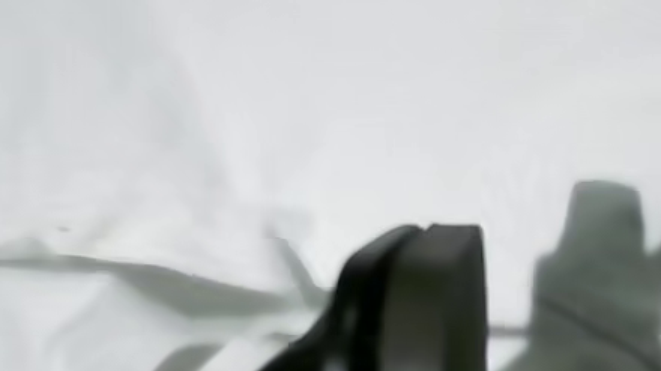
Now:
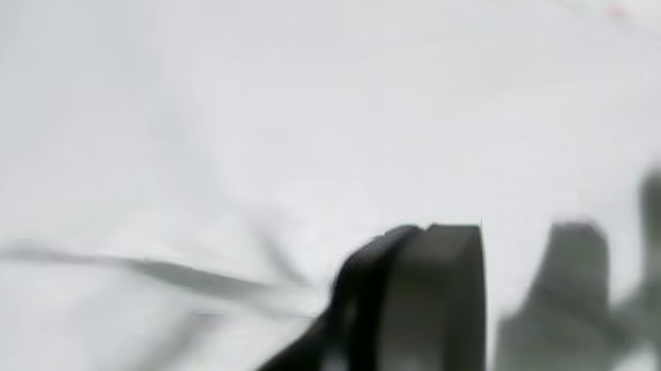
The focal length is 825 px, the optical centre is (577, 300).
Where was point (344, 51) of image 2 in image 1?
[377, 19]
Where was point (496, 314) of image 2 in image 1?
[539, 329]
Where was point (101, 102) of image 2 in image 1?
[113, 77]
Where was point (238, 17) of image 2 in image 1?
out of view
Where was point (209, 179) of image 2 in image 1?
[229, 166]
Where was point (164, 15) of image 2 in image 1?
out of view
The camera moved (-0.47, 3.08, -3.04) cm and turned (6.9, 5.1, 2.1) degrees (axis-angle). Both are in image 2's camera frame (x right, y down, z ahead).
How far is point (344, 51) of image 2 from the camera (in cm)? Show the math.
In image 1: (377, 19)
Lens distortion: small
Without the rotation = (377, 19) rotated by (-6.9, -5.1, -2.1) degrees = (297, 129)
Disparity in y = 129 − 51 = 78 px
Pixels from centre = 129 − 300 = -171 px
Depth = (focal length × move down − pixels from centre × move ahead) / disparity = (825 × 3.08 − (-171) × (-3.04)) / 78 = (2541 − 519.84) / 78 = 2021.16 / 78 = 25.9 cm
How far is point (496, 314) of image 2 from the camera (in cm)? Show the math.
In image 1: (539, 329)
Lens distortion: small
Without the rotation = (539, 329) rotated by (-6.9, -5.1, -2.1) degrees = (467, 433)
Disparity in y = 433 − 314 = 119 px
Pixels from centre = 433 − 300 = 133 px
Depth = (focal length × move down − pixels from centre × move ahead) / disparity = (825 × 3.08 − 133 × (-3.04)) / 119 = (2541 − (-404.32)) / 119 = 2945.32 / 119 = 24.8 cm
